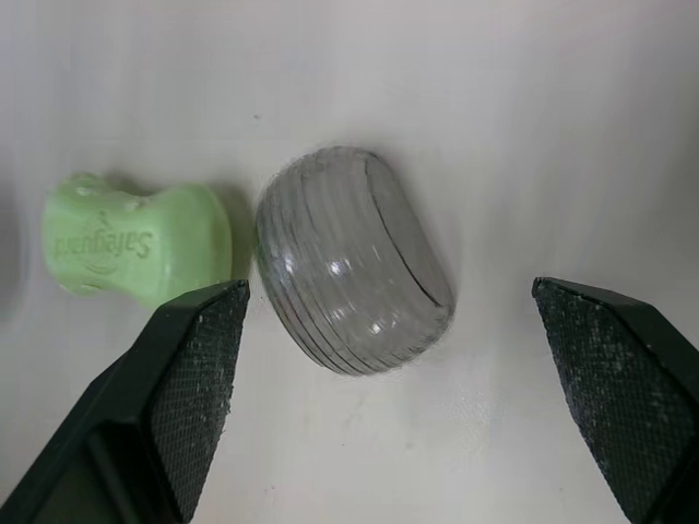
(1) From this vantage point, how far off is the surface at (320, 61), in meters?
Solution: Estimated at 0.14 meters.
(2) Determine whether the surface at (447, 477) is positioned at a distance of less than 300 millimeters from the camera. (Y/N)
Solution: Y.
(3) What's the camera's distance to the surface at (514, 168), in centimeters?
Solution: The surface at (514, 168) sits about 12 centimeters away.
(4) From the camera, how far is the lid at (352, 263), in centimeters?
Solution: Roughly 11 centimeters.
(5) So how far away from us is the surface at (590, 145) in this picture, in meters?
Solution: I'd estimate 0.11 meters.
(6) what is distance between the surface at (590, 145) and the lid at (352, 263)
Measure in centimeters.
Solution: About 7 centimeters apart.
